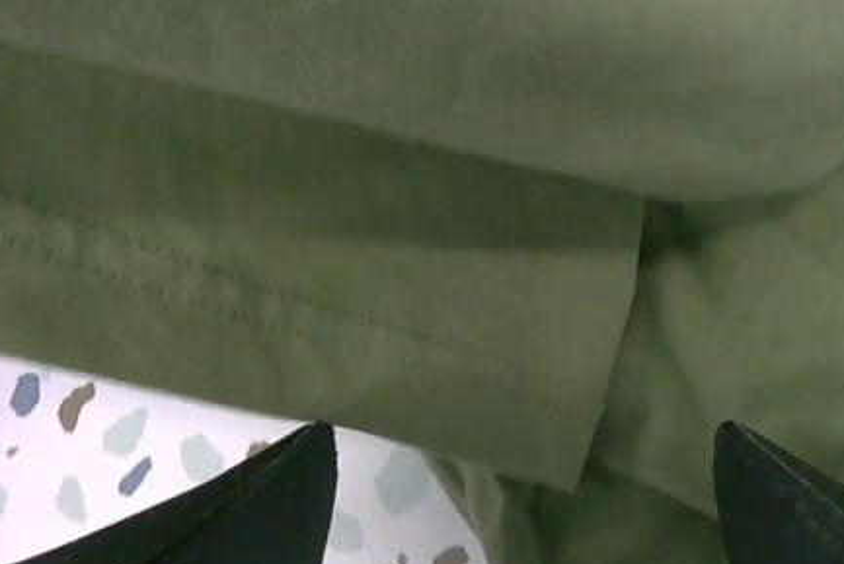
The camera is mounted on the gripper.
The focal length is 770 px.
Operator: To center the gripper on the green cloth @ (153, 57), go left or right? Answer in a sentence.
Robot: In this image, the green cloth @ (153, 57) sits on the gripper's left.
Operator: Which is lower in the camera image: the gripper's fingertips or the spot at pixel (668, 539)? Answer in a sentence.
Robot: In the camera image, the spot at pixel (668, 539) appears lower than the gripper's fingertips.
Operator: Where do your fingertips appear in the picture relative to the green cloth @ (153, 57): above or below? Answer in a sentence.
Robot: In the picture, the fingertips are below the green cloth @ (153, 57).
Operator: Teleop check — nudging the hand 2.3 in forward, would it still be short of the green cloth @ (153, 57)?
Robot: No.
